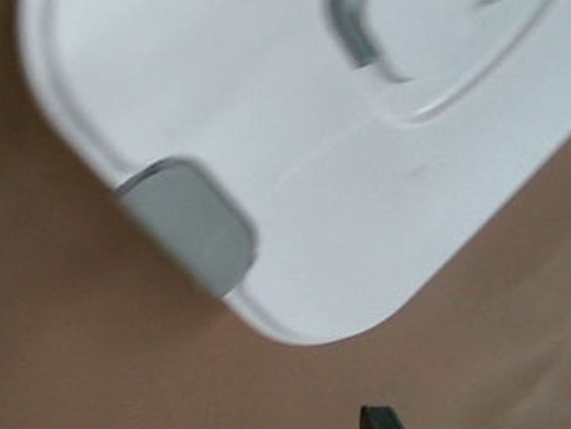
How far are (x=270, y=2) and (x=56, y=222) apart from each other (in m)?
0.215

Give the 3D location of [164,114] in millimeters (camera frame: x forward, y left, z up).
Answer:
(243, 46, 38)

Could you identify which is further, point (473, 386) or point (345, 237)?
point (473, 386)

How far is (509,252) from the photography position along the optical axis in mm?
605

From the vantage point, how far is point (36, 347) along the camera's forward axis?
1.337 ft

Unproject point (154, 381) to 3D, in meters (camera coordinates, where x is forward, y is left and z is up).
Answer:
(0.462, 0.094, -0.118)

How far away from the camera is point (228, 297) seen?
0.290m

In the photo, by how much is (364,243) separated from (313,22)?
10.5 centimetres

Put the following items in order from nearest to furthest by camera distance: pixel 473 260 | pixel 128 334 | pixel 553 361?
pixel 128 334
pixel 473 260
pixel 553 361

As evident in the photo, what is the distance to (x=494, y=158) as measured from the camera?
321mm

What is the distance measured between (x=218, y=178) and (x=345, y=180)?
0.060 m

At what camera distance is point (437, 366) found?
1.993 ft

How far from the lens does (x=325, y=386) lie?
54.7 cm

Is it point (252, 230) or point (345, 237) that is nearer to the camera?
point (252, 230)

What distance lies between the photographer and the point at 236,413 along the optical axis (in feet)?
1.669

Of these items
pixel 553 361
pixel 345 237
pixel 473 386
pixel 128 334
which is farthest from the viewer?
pixel 553 361

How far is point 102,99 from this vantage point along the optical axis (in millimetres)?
230

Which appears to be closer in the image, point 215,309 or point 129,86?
point 129,86

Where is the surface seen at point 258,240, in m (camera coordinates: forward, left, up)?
(0.281, 0.012, -0.011)

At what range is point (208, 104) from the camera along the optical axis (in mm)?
250

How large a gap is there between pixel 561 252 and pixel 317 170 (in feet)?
1.434

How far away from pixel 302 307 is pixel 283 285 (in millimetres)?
16

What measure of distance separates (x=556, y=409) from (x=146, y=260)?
1.657 feet
